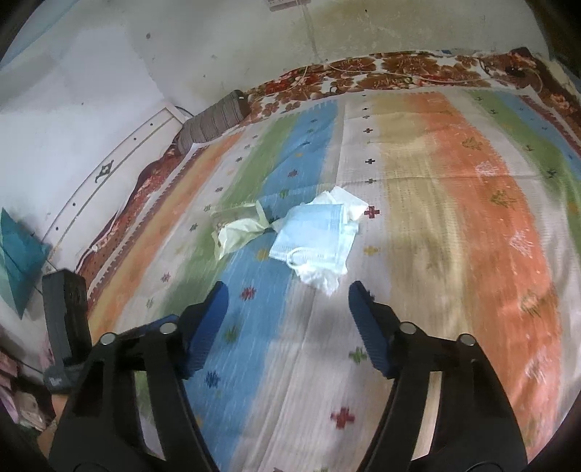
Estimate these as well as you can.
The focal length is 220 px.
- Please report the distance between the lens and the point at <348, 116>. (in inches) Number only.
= 18.6
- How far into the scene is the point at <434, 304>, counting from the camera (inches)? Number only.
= 6.5
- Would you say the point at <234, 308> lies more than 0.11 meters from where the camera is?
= Yep
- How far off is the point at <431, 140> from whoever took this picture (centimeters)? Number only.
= 30.7
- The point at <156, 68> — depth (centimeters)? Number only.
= 91.5
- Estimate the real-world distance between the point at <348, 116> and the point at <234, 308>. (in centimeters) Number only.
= 47.7
